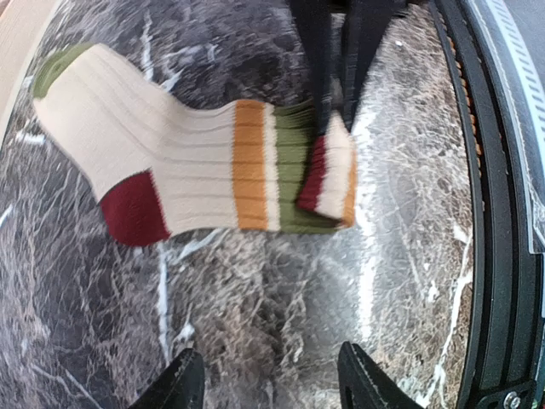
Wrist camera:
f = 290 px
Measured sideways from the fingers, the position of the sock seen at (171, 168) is 5.7 cm left.
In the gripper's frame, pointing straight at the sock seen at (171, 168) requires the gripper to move up.
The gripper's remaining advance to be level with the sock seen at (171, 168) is 9.3 cm.
